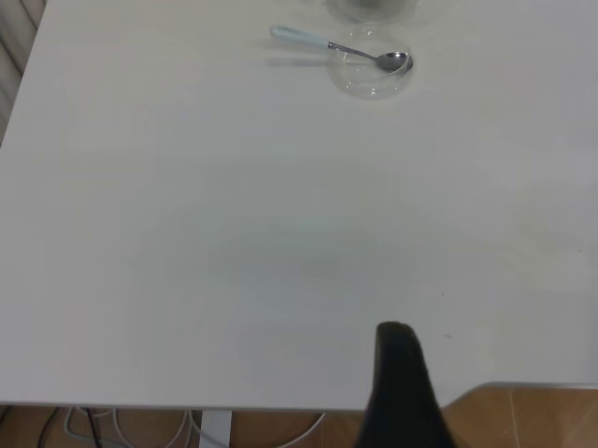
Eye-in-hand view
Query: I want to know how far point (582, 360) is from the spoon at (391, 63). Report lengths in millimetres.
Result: 332 millimetres
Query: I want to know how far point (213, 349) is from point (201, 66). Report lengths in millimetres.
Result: 298 millimetres
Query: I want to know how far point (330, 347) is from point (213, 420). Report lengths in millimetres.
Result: 982 millimetres
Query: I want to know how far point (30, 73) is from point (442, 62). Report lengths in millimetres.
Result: 421 millimetres
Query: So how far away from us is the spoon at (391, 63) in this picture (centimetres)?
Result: 58.7 centimetres
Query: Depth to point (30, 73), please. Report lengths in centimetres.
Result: 59.0 centimetres
